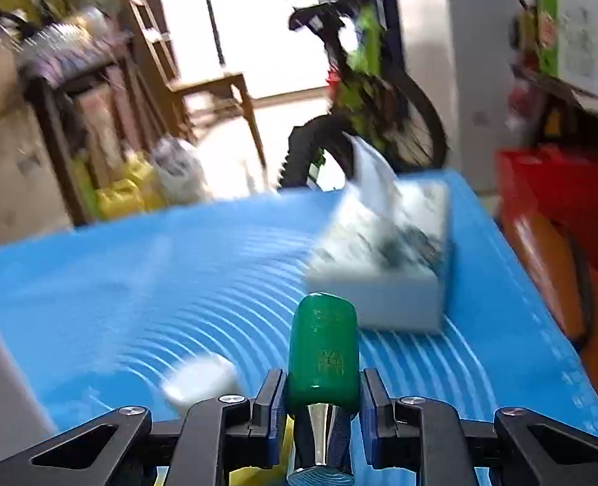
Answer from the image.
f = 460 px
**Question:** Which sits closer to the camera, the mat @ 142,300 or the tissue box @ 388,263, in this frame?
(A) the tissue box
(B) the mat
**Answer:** A

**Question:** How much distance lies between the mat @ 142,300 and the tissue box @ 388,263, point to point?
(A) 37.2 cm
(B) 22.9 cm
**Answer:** B

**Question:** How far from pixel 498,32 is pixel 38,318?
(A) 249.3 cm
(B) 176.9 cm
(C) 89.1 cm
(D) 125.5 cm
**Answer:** D

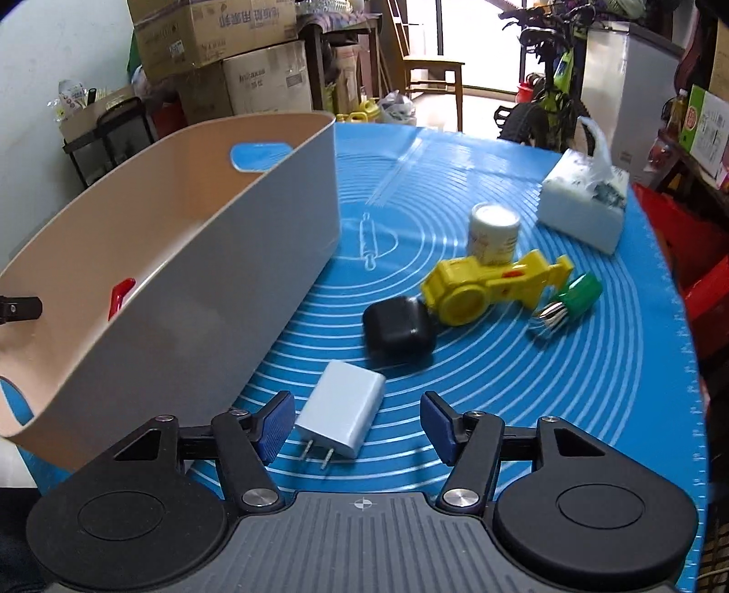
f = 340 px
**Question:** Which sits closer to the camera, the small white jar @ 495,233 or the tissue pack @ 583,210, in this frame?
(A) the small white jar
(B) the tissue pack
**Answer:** A

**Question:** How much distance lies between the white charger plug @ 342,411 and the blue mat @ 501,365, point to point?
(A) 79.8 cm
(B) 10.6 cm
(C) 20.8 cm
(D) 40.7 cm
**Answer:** B

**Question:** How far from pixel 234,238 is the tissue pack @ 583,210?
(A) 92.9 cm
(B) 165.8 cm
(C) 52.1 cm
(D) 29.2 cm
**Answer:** D

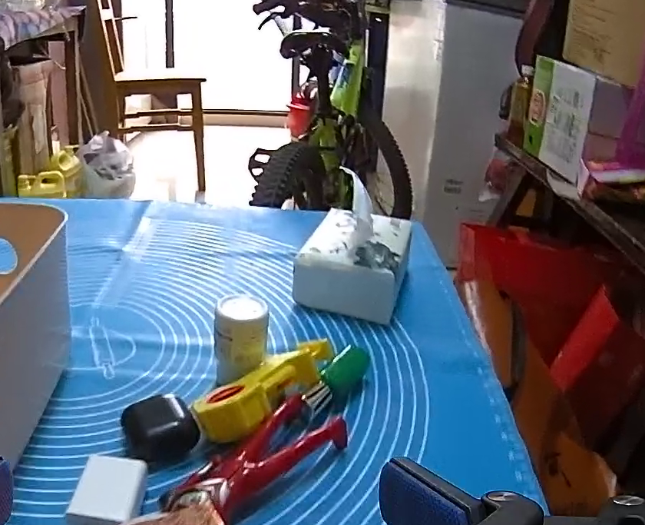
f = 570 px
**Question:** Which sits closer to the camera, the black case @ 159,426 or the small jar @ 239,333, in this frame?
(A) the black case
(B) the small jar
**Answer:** A

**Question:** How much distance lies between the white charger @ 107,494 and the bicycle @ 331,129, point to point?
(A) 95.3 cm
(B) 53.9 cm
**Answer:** A

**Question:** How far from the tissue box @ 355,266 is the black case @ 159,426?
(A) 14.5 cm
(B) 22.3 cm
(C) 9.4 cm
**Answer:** B

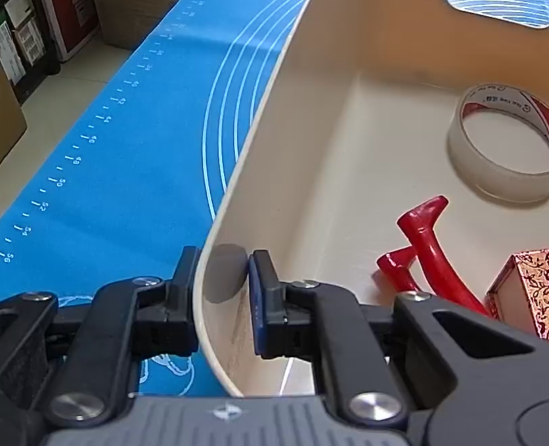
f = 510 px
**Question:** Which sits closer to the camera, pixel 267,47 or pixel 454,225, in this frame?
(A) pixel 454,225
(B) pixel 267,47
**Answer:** A

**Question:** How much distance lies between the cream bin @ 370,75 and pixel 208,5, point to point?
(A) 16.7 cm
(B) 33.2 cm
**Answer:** A

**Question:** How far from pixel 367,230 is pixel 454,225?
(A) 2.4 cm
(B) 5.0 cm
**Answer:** B

